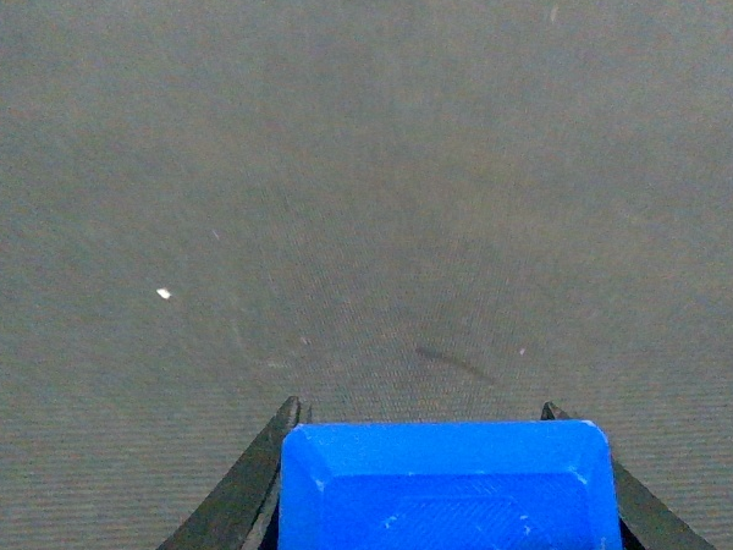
is pixel [199, 193] more distant from the lens than pixel [507, 58]
Write 1 for yes and 0 for no. Answer: 0
How far is pixel [445, 253] from me, looking through this camera? Roughly is fine. Answer: Roughly 23 cm.
Pixel [464, 61] further away than pixel [536, 357]? Write 1 for yes and 0 for no. Answer: 1
distance from camera to pixel [492, 172]? Roughly is fine. Answer: Roughly 25 cm.
Camera distance of pixel [556, 154]? Roughly is fine. Answer: Roughly 26 cm.
Give the 3D distance separating pixel [492, 172] and pixel [507, 58]. Roughly is fine. Answer: Roughly 9 cm.
